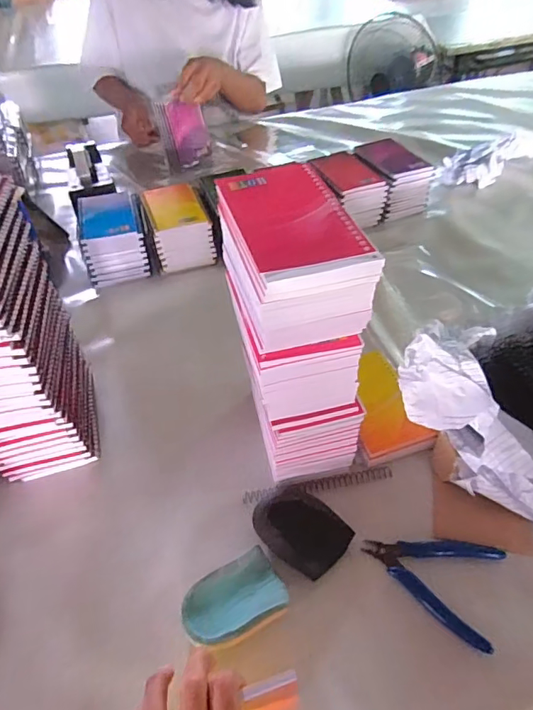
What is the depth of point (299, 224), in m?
0.337
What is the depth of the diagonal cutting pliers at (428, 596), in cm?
43.9
